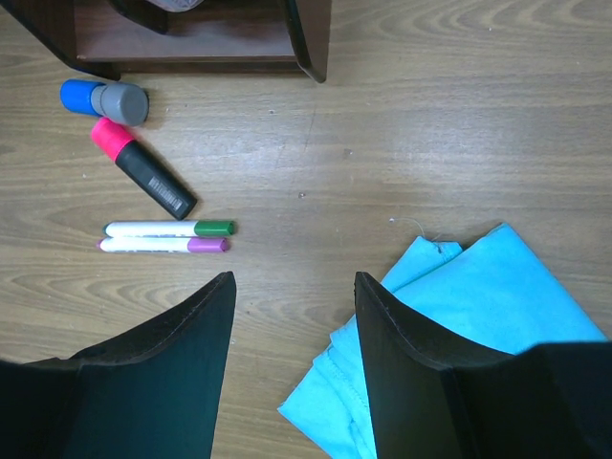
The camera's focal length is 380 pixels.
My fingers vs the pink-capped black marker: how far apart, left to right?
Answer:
Left: 134 mm
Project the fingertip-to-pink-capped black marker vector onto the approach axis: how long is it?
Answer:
~161 mm
